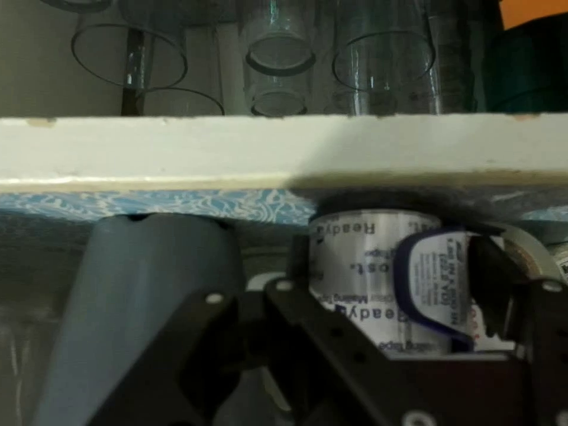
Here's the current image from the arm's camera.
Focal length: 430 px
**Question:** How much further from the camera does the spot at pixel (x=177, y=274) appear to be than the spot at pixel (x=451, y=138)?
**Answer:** 2.6 cm

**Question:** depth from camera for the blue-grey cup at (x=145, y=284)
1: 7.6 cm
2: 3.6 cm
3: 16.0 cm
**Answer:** 3

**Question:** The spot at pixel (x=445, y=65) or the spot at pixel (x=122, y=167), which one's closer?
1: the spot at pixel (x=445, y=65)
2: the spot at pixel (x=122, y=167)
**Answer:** 2

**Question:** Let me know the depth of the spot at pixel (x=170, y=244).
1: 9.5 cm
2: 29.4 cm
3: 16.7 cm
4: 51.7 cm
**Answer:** 3

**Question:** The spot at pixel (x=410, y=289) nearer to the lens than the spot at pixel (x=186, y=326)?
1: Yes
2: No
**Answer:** 2

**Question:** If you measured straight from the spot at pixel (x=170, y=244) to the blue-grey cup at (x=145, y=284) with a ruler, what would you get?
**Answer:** 1.7 cm

